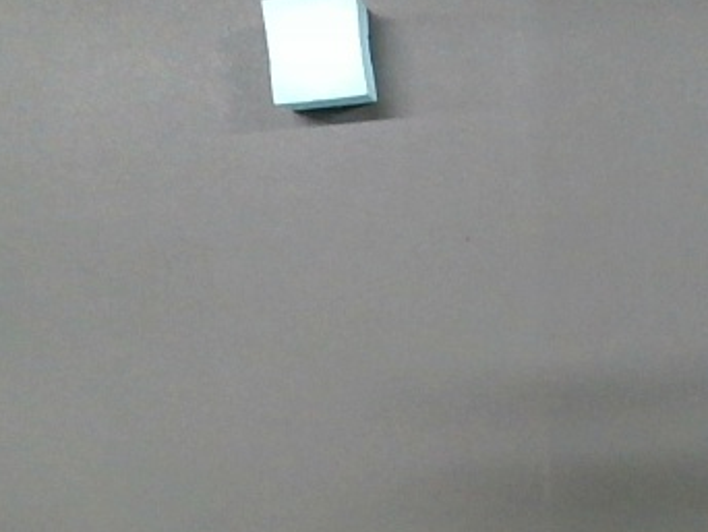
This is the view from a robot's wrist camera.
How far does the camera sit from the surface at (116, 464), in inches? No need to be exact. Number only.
24
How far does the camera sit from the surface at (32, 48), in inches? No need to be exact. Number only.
23
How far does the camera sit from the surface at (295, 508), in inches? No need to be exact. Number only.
23
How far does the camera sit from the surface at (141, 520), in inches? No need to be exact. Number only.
24
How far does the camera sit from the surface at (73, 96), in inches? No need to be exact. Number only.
23
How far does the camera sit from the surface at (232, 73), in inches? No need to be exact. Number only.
22
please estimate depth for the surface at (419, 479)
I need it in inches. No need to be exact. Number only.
23
